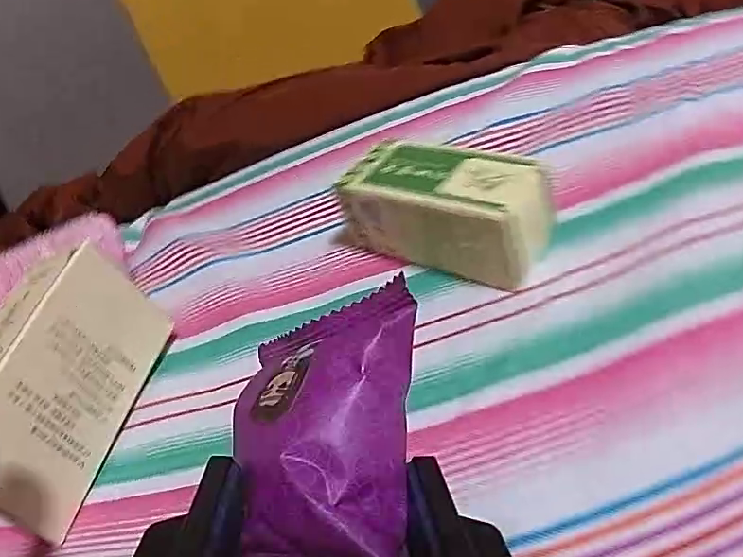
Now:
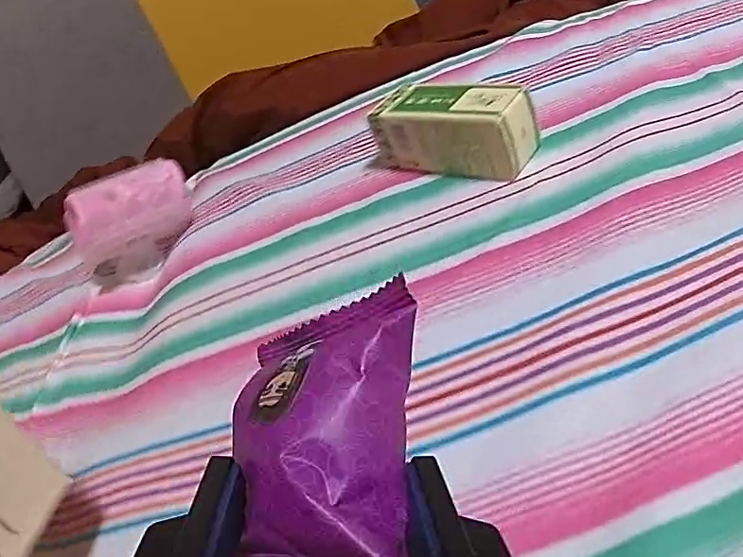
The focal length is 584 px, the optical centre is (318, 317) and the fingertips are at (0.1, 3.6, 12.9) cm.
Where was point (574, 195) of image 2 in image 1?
[597, 326]
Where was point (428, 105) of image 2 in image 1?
[412, 179]
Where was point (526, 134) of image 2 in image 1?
[539, 229]
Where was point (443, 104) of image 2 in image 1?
[431, 179]
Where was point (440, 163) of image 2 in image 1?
[425, 256]
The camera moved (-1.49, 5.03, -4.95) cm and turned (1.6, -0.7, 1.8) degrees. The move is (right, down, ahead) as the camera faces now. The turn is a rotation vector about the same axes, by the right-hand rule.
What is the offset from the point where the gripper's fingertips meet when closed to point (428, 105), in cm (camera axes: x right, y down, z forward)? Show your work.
Match in image 1: (412, 179)
Lens distortion: too large to triangulate
Depth ≈ 23.8 cm
Right of the camera ≈ 4.7 cm
Down from the camera ≈ -9.2 cm
Offset = (right, down, depth) − fingertips = (4.7, -9.2, 23.8) − (0.1, 3.6, 12.9) = (4.6, -12.8, 10.9) cm
Would the fingertips close on that exact spot? no
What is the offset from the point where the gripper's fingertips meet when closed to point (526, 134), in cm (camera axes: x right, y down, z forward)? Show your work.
Match in image 1: (539, 229)
Lens distortion: too large to triangulate
Depth ≈ 22.6 cm
Right of the camera ≈ 8.7 cm
Down from the camera ≈ -7.7 cm
Offset = (right, down, depth) − fingertips = (8.7, -7.7, 22.6) − (0.1, 3.6, 12.9) = (8.6, -11.3, 9.7) cm
Would the fingertips close on that exact spot? no
